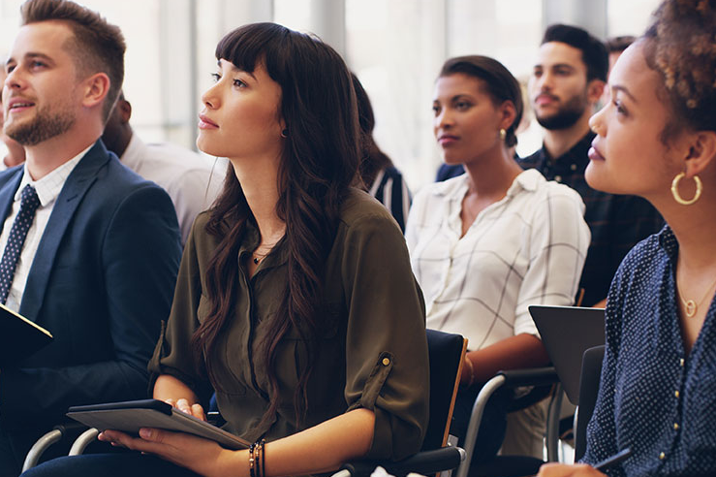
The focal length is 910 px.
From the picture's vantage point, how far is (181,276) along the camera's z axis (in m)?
1.99

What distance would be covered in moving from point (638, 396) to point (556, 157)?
2295mm

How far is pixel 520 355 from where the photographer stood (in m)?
2.60

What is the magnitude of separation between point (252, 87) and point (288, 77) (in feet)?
0.25

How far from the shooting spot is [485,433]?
246 cm

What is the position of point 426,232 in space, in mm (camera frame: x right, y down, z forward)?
(235, -21, 3123)

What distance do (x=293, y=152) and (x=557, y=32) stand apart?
237cm

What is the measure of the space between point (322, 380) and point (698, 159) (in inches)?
31.5

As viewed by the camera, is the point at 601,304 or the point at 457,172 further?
the point at 457,172

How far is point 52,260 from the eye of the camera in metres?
2.17

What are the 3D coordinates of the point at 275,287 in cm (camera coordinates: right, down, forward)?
(-16, 10, 181)

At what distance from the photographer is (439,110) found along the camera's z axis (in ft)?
10.4

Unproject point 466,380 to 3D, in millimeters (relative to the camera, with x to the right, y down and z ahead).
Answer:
(298, 390, 2512)

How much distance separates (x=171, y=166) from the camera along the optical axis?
3.21 meters

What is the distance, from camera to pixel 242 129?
184cm

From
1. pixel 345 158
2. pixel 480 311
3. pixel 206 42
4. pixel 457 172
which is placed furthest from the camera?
pixel 206 42

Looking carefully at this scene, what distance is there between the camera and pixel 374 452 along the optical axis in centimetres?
161

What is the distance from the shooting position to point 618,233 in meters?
3.12

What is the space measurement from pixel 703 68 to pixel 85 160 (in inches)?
63.2

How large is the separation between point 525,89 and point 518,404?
2.93 meters

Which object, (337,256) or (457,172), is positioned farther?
(457,172)

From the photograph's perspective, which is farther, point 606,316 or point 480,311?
point 480,311

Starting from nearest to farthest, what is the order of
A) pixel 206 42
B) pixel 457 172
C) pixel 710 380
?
pixel 710 380 → pixel 457 172 → pixel 206 42
